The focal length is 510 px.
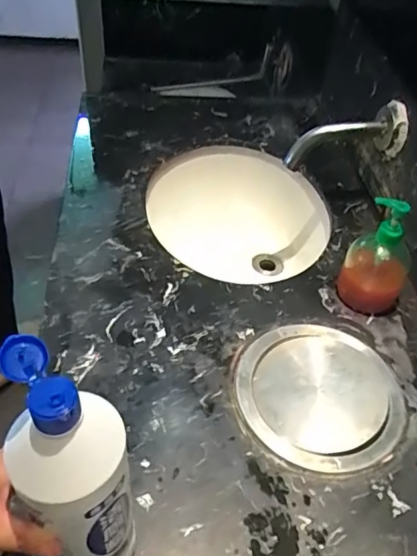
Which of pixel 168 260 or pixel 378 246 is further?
pixel 168 260

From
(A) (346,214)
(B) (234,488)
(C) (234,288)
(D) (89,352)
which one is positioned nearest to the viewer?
(B) (234,488)

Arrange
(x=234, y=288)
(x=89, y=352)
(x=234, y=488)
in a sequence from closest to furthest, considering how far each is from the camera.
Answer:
1. (x=234, y=488)
2. (x=89, y=352)
3. (x=234, y=288)

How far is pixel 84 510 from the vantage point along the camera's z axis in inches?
12.70

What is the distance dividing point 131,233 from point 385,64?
54.2 centimetres

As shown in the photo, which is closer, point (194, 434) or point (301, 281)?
point (194, 434)

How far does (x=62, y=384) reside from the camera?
0.964 ft

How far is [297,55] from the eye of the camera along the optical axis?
4.526 feet

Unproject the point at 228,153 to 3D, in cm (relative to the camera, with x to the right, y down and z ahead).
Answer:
(3.9, -24.7, 99.7)

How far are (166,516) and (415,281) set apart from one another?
46.3 centimetres

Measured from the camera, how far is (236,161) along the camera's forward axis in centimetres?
100.2

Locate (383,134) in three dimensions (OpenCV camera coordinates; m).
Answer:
(0.276, -0.226, 0.790)

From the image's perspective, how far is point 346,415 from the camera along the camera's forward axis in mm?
587

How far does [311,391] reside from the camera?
613mm

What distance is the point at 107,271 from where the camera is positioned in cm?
73.4

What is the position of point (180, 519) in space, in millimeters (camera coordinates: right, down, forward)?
(-28, 239, 505)

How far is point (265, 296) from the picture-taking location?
0.715 meters

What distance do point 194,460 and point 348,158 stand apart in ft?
2.072

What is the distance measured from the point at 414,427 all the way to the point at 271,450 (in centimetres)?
17.2

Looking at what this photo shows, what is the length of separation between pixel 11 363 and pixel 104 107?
86.5 centimetres

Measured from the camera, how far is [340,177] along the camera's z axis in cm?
91.4

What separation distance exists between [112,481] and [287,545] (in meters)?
0.253
